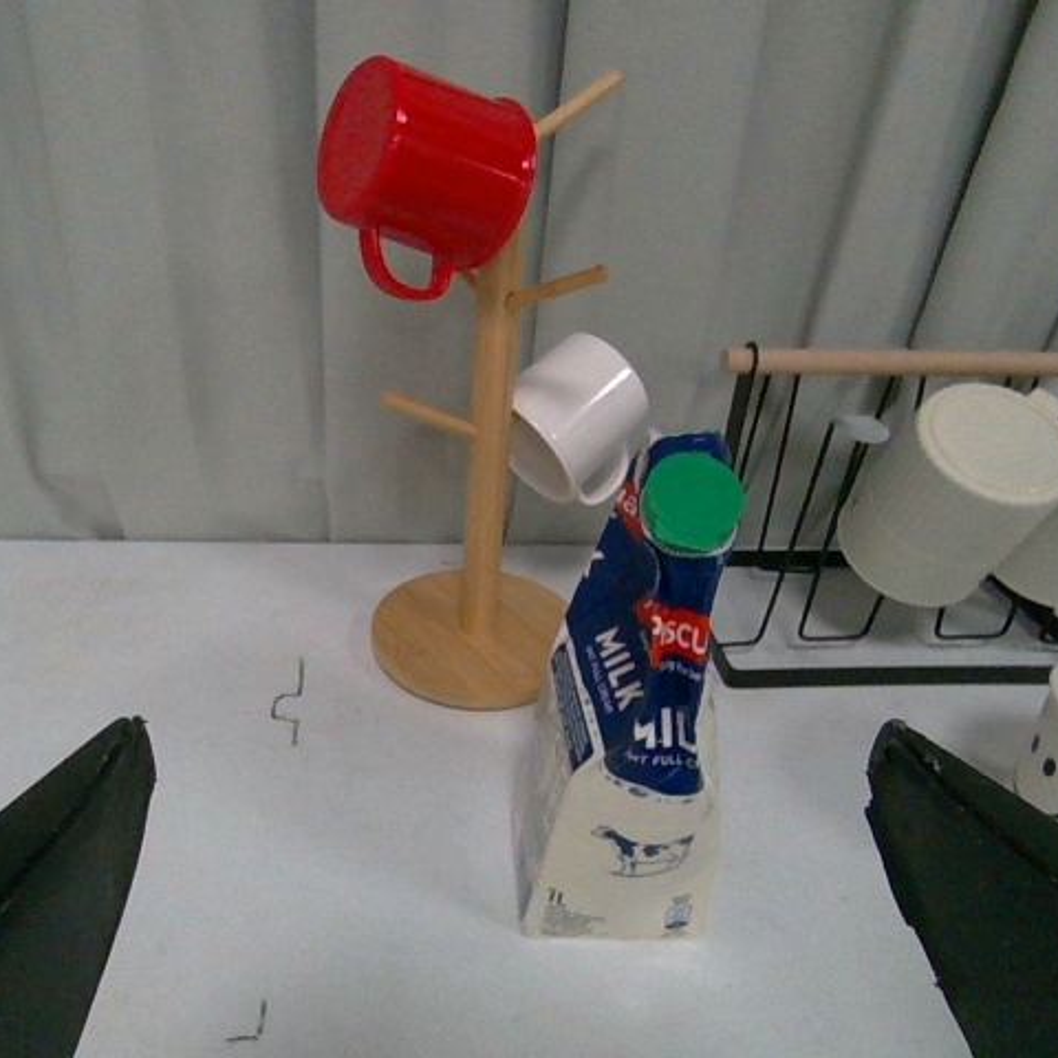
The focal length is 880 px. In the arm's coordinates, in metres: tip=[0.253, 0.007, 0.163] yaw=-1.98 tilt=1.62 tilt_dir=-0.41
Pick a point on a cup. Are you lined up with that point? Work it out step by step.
Cup: at (578, 402)
Where the gripper would land if lowered straight down: below the image
Error right in the image: about 0.080 m
Error up in the image: about 0.359 m
Image right, in the arm's axes = (cos(yaw), sin(yaw)) = (cos(-1.98), sin(-1.98)) = (-0.398, -0.917)
Image up, in the arm's axes = (-sin(yaw), cos(yaw)) = (0.917, -0.398)
Move = error right * image right + error up * image up = 0.080 * (-0.398, -0.917) + 0.359 * (0.917, -0.398) = (0.297, -0.216) m
Goal = tip + move = (0.253, 0.007) + (0.297, -0.216) = (0.550, -0.209) m
Distance to move = sqrt(0.297^2 + (-0.216)^2) = 0.367 m
Lined up (within 0.02 m)? 0.367 >= 0.02, so no
